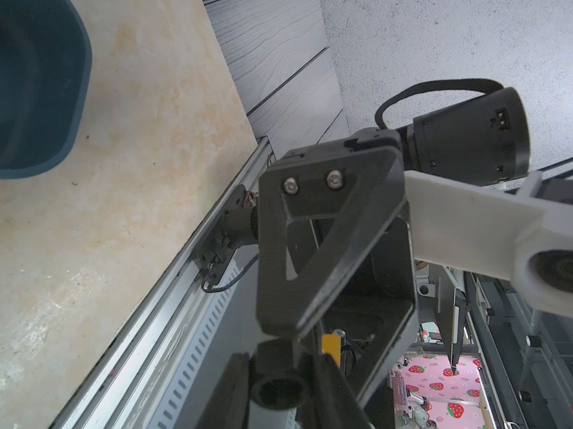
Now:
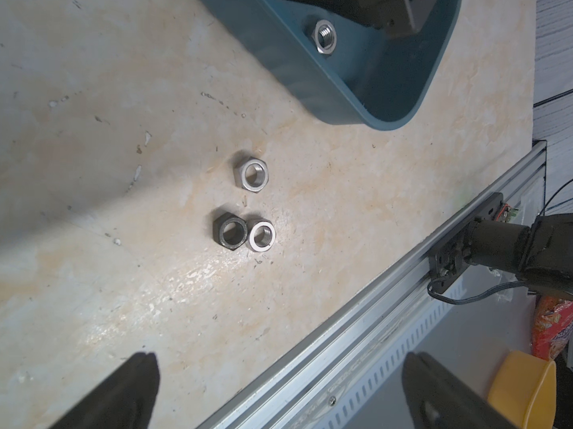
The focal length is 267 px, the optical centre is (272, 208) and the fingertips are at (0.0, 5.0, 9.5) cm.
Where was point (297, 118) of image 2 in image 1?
out of view
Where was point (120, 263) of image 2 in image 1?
out of view
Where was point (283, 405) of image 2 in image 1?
out of view
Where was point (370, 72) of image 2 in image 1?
[29, 110]
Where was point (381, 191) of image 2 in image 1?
[106, 223]
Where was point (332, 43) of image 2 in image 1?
out of view
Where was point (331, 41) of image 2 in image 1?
out of view
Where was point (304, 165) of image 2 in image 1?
out of view
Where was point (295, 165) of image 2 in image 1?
out of view
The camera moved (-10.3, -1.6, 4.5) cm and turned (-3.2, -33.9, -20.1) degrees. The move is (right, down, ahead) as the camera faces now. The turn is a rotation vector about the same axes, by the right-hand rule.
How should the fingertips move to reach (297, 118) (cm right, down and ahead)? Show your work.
In image 1: out of view, so can't triangulate
Depth ~ 22.7 cm
Right of the camera ~ 2.1 cm
Down from the camera ~ -7.2 cm
Offset = (right, down, depth) - fingertips = (2.1, -7.2, 22.7) - (0.0, 5.0, 9.5) = (2.1, -12.2, 13.2) cm
Between the fingers? no
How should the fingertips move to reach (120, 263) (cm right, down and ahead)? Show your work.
In image 1: out of view, so can't triangulate
Depth ~ 17.3 cm
Right of the camera ~ -9.8 cm
Down from the camera ~ 3.3 cm
Offset = (right, down, depth) - fingertips = (-9.8, 3.3, 17.3) - (0.0, 5.0, 9.5) = (-9.8, -1.7, 7.8) cm
Between the fingers? no
